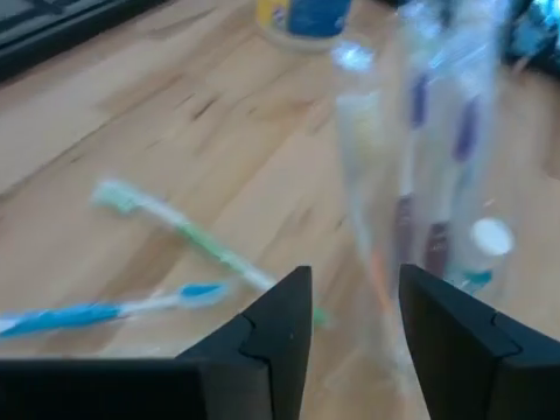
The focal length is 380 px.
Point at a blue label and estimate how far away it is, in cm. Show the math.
Position in the image: (316, 19)
Opposite edges: (288, 19), (344, 19)
Size in pixels = 344 − 288 = 56 px
Real size ≈ 6.3 cm
Depth = focal length × real size ÷ size in pixels = 380 × 6.3 ÷ 56 = 42.8 cm
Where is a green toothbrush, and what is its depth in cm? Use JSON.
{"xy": [117, 194], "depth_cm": 27.8}
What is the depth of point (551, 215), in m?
0.37
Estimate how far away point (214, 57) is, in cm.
39.9
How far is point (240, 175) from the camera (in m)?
0.32
